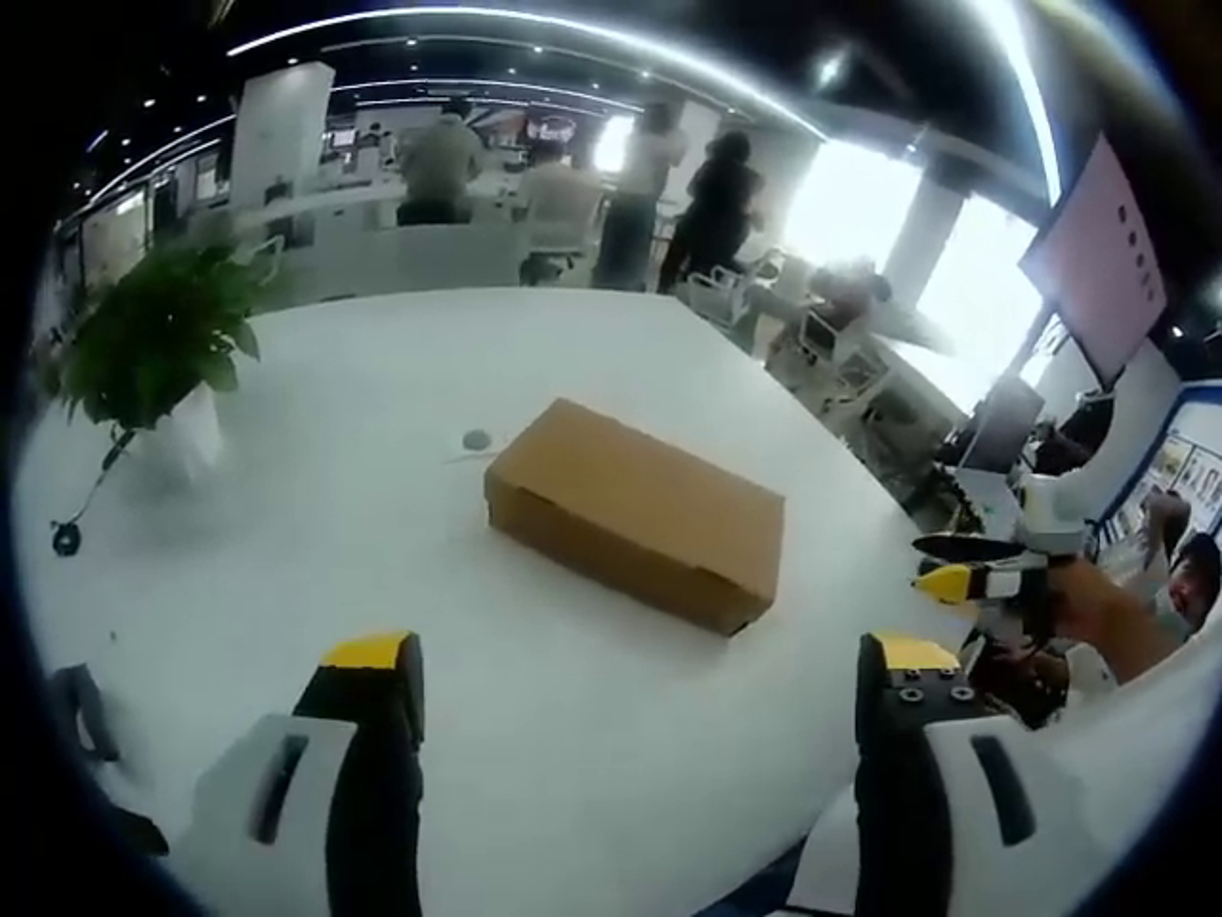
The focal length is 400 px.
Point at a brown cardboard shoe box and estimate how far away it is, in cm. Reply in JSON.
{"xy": [617, 505], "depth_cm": 38.4}
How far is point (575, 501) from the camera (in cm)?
37.5
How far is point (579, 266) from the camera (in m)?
2.462
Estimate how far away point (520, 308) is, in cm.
86.9
